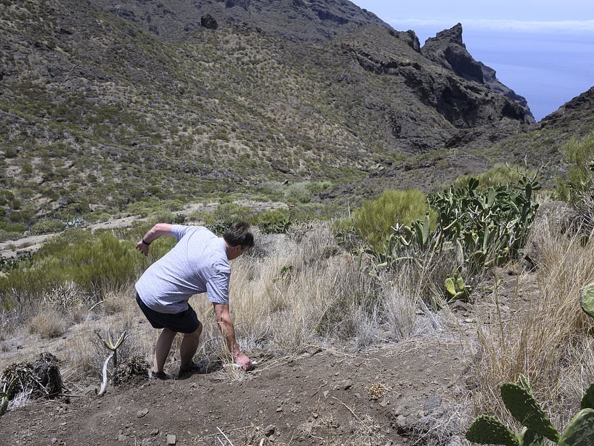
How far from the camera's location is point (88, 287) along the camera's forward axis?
260 inches

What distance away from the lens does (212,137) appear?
34.9 meters

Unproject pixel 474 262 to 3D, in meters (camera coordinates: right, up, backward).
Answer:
(1.68, -0.38, -4.12)

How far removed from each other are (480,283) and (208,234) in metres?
2.41

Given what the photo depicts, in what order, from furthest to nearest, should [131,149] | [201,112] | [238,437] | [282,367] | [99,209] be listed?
1. [201,112]
2. [131,149]
3. [99,209]
4. [282,367]
5. [238,437]

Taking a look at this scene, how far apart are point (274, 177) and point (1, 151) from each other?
15.4 meters

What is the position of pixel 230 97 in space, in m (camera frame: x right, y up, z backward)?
(-6.74, 12.77, -45.88)

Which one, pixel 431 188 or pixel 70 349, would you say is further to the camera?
pixel 431 188

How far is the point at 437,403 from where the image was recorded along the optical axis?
222 centimetres

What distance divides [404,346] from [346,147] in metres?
43.4

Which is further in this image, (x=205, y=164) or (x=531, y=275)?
(x=205, y=164)

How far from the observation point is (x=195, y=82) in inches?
1785

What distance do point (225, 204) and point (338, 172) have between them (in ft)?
61.4

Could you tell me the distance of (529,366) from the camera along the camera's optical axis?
6.55 feet

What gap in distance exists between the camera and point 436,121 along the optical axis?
59.8 metres

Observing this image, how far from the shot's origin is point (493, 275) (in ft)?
13.8

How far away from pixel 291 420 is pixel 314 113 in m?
48.3

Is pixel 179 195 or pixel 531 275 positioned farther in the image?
pixel 179 195

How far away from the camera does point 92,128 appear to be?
103 feet

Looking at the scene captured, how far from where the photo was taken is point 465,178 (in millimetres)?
13426

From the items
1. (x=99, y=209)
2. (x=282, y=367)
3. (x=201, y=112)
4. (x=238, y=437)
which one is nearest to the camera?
(x=238, y=437)

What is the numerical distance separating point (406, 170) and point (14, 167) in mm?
19161

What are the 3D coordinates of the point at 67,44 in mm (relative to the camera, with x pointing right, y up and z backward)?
(-19904, 15547, -40256)
